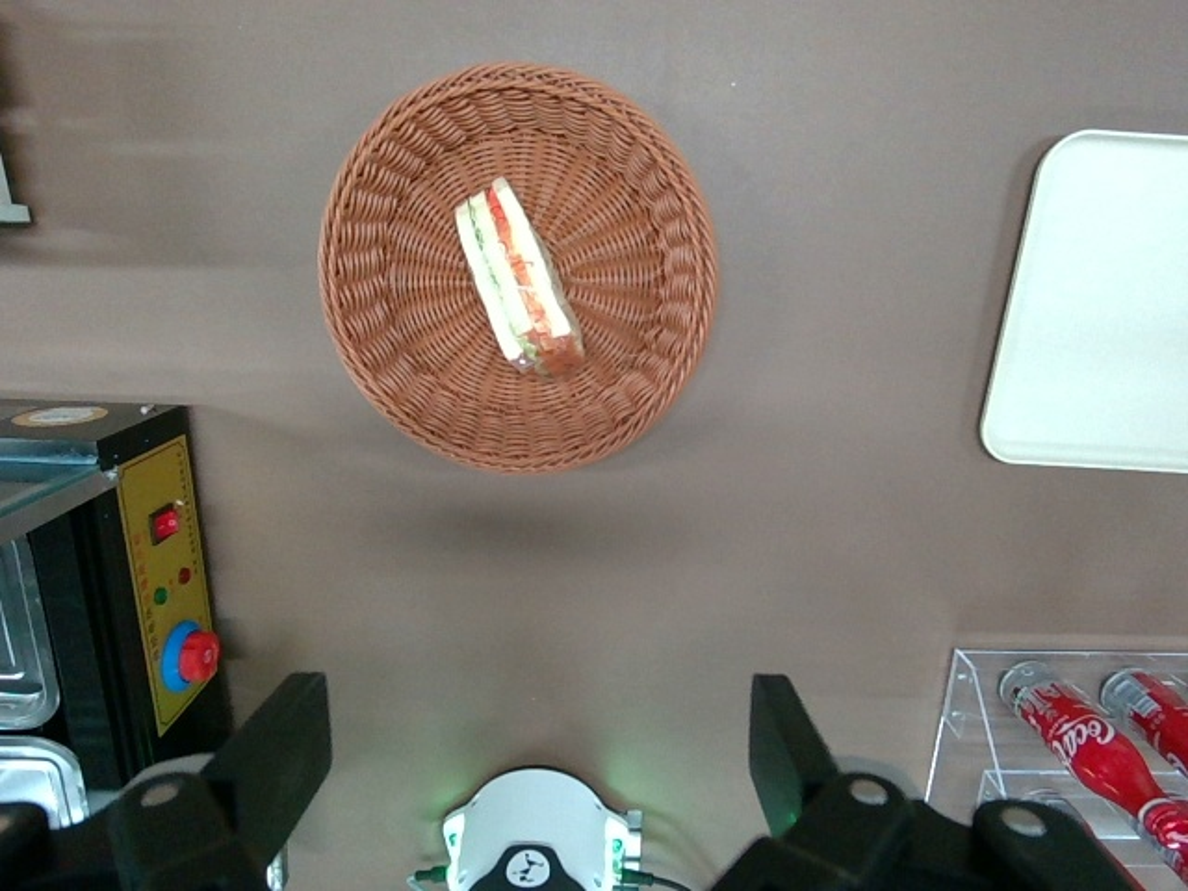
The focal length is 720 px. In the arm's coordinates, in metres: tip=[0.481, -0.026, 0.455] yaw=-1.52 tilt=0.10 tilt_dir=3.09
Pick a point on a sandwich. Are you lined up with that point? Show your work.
Sandwich: at (533, 323)
Where the gripper would land: (586, 376)
Error right in the image ≈ -0.031 m
Error up in the image ≈ 0.053 m
Image right, in the arm's axes = (cos(yaw), sin(yaw)) = (cos(-1.52), sin(-1.52)) = (0.051, -0.999)
Image up, in the arm's axes = (-sin(yaw), cos(yaw)) = (0.999, 0.051)
Move = error right × image right + error up × image up = -0.031 × (0.051, -0.999) + 0.053 × (0.999, 0.051) = (0.051, 0.034) m
Target = tip + move = (0.481, -0.026) + (0.051, 0.034) = (0.532, 0.008) m
Length of the move = √(0.051² + 0.034²) = 0.061 m
Lined up (within 0.02 m)? 0.061 ≥ 0.02, so no
